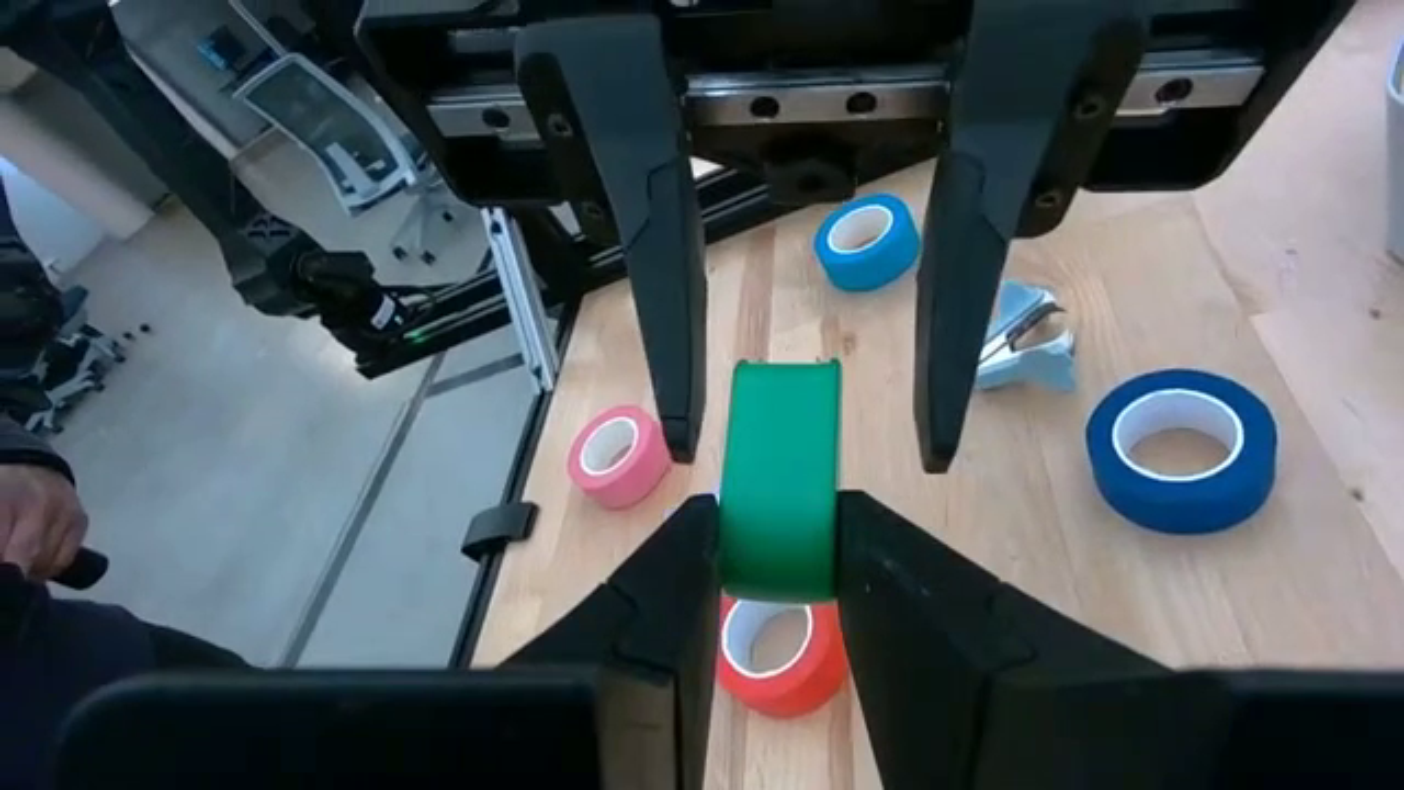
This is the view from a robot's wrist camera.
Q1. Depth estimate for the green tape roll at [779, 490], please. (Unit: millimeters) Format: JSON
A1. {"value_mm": 105}

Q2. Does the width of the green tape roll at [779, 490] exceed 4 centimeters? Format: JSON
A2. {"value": false}

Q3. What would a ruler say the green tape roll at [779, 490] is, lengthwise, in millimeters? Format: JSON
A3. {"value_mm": 37}

